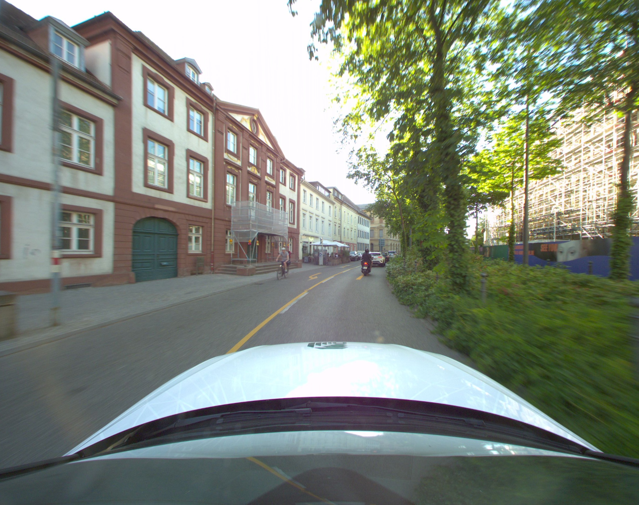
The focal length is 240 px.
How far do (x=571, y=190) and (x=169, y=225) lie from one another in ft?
122

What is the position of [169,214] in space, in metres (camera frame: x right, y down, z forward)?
(-8.27, -1.92, 12.80)

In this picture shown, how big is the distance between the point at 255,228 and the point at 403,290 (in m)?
15.0

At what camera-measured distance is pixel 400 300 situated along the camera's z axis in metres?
7.10

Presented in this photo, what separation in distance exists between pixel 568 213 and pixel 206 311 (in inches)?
1492

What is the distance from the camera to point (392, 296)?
798cm

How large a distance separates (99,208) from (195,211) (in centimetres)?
491

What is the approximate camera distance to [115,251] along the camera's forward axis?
10.4 metres

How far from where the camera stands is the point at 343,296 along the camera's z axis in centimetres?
819

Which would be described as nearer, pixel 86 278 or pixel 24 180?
pixel 24 180

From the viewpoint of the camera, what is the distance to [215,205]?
15.7m

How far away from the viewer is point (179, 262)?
13.6 m

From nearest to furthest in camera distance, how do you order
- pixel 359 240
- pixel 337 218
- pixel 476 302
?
pixel 476 302 < pixel 337 218 < pixel 359 240

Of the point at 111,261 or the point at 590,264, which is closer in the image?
the point at 590,264

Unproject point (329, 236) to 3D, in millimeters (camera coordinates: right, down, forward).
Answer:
(902, -2582, 41588)

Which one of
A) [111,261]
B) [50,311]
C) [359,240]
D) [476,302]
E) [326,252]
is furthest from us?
[359,240]

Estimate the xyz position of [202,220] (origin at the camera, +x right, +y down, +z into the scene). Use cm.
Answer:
(-757, -188, 1490)

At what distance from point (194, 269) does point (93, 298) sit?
6558 millimetres

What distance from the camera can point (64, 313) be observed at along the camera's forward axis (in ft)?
19.8

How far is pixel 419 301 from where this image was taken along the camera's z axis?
613 centimetres

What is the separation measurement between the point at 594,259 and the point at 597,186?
24160 millimetres

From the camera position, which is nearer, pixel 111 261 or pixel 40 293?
pixel 40 293

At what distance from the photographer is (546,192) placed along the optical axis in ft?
97.9
